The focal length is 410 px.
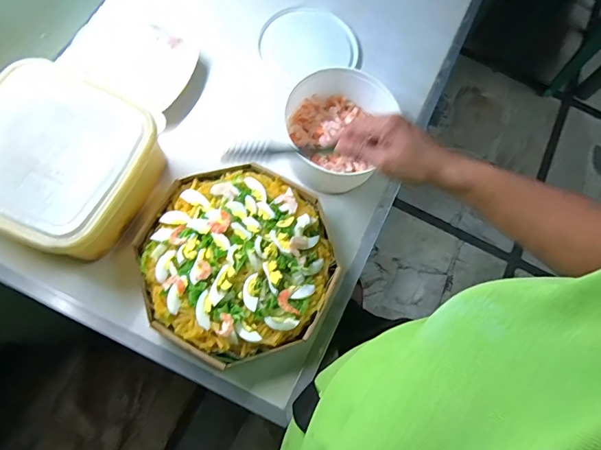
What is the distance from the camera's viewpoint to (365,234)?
629mm

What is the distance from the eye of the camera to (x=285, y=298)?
526 millimetres

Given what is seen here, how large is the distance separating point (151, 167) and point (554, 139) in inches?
56.73

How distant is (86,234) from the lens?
1.553 feet

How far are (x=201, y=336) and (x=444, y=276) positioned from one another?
39.89 inches

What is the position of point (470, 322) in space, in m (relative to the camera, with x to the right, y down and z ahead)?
(0.099, 0.057, 0.241)

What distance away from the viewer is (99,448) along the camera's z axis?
1118 mm

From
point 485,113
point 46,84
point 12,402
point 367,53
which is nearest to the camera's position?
point 46,84

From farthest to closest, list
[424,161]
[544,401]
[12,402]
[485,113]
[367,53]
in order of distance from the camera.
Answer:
[485,113] > [12,402] > [367,53] > [424,161] > [544,401]

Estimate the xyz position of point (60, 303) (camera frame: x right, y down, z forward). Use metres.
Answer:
(-0.312, 0.102, 0.539)

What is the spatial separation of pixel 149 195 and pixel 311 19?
412 millimetres

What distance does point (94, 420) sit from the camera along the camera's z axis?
1.126 meters

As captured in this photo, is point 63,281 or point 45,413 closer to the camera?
point 63,281

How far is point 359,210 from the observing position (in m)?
0.631

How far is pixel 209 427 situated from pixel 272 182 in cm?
83.3

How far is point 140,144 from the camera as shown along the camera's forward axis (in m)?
0.513

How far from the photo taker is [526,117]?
4.894ft

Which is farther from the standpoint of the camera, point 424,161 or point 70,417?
point 70,417

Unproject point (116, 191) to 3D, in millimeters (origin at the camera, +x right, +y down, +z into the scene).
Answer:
(-220, -41, 496)

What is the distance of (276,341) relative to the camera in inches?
20.65

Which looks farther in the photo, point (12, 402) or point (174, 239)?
point (12, 402)

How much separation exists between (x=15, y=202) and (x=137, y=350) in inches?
8.97

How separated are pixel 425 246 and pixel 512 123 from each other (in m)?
0.575
